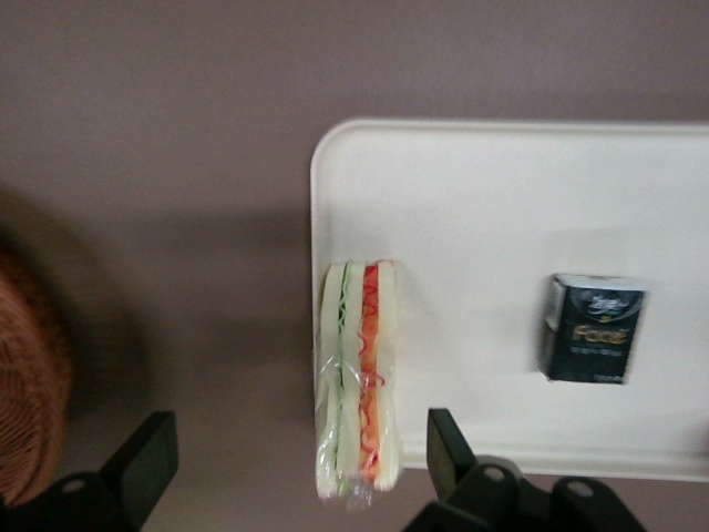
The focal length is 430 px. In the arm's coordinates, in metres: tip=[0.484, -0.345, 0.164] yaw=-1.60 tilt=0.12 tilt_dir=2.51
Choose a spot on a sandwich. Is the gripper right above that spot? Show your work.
Sandwich: pixel (357, 378)
Where the gripper would land: (349, 307)
Gap right in the image ~ 0.007 m
Gap up in the image ~ -0.037 m
Image right, in the arm's axes = (cos(yaw), sin(yaw)) = (cos(-1.60), sin(-1.60)) = (-0.029, -1.000)
Image up, in the arm's axes = (-sin(yaw), cos(yaw)) = (1.000, -0.029)
Move = gap right * image right + gap up * image up = 0.007 * (-0.029, -1.000) + (-0.037) * (1.000, -0.029) = (-0.037, -0.006) m
Goal = tip + move = (0.484, -0.345) + (-0.037, -0.006) = (0.447, -0.351) m
Distance to move = sqrt((-0.037)**2 + (-0.006)**2) = 0.037 m
Lined up (within 0.02 m)? 0.037 >= 0.02, so no
